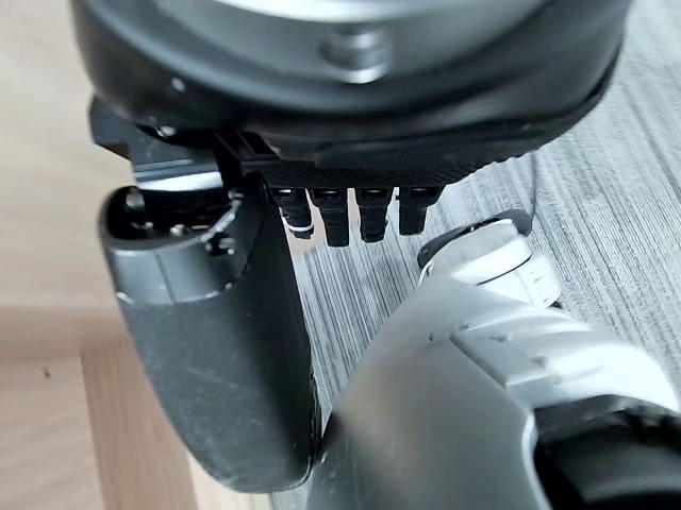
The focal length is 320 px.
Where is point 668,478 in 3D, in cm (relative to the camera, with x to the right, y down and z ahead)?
(8.0, 5.2, 7.6)

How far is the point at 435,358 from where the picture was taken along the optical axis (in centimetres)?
11.9

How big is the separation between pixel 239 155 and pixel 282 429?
62 millimetres

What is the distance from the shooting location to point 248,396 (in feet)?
0.23

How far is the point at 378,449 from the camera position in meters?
0.08

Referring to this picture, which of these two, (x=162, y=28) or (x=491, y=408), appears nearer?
(x=162, y=28)

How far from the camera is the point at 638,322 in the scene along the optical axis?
19.98 inches

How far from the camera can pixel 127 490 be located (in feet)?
1.86

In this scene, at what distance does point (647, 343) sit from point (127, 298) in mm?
687

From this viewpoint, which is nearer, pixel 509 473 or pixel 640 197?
pixel 509 473

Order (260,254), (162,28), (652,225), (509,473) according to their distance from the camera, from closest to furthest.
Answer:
(162,28) < (260,254) < (509,473) < (652,225)

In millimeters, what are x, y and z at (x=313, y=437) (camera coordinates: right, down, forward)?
(-7, 47, 88)

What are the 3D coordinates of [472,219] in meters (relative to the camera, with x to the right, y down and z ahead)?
(0.242, -0.081, 0.587)

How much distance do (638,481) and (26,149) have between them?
0.34m

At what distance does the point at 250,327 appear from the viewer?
0.06 m

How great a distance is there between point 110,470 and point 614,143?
1.05 m

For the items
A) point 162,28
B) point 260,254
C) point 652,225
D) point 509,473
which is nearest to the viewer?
point 162,28

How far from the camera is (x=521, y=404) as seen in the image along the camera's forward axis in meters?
0.10

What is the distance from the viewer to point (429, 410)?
93mm

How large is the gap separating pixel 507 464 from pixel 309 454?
55 millimetres

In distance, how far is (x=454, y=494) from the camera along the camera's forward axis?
0.09 metres

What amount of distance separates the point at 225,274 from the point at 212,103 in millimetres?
27

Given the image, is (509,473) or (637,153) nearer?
(509,473)
